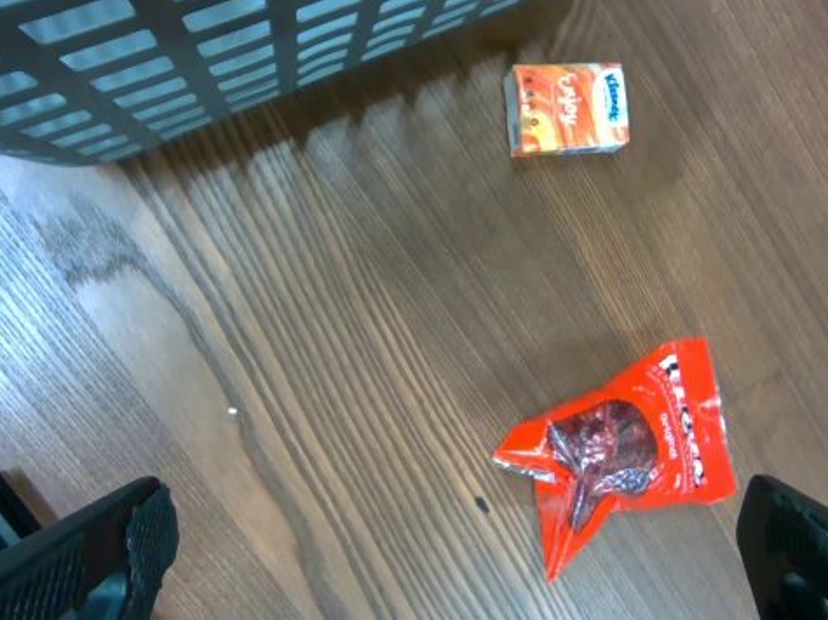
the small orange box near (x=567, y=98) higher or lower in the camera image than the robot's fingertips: Higher.
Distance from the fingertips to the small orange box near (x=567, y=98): 31 cm.
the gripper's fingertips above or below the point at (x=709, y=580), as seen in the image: Above.
